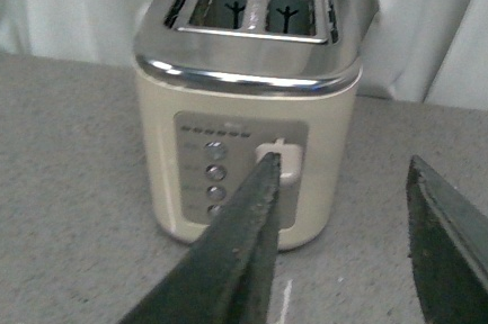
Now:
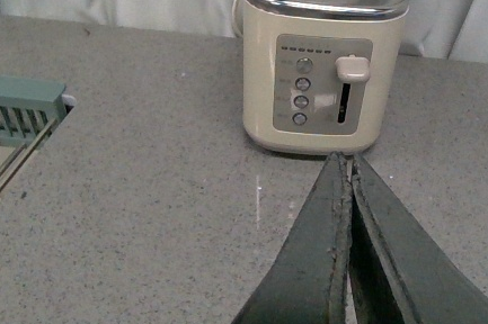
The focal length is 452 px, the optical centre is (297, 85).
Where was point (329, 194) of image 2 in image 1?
on the gripper
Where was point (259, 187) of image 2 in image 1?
hidden
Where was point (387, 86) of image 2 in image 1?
[333, 171]
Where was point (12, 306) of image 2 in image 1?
out of view
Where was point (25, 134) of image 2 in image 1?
out of view
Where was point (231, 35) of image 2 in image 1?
hidden
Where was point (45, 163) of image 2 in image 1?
out of view
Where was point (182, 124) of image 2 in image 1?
[79, 198]
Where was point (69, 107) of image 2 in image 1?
out of view
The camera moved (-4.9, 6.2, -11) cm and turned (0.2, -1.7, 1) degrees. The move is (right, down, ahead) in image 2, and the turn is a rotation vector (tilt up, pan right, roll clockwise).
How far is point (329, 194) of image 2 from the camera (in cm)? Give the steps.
In image 1: it moves with the camera, so can't triangulate
Estimated depth ≈ 8.2 cm
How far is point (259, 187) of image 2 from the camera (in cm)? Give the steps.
In image 1: hidden, so can't triangulate
Estimated depth ≈ 44.4 cm
